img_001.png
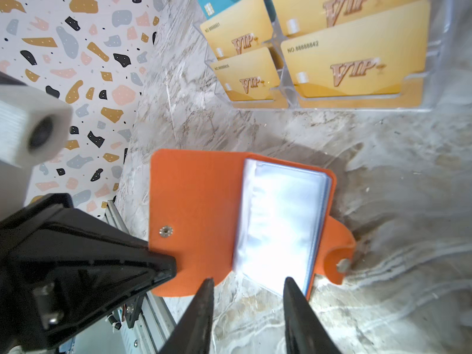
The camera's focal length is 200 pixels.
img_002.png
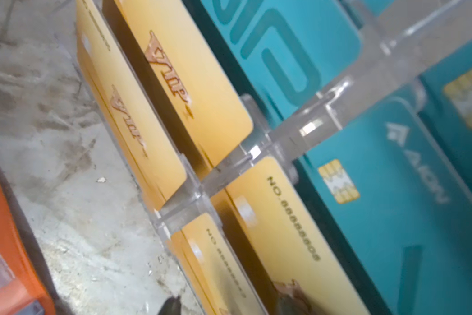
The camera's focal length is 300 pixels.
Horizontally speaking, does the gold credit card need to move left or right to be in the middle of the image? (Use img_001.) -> left
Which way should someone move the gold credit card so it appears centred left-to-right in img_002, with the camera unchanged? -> right
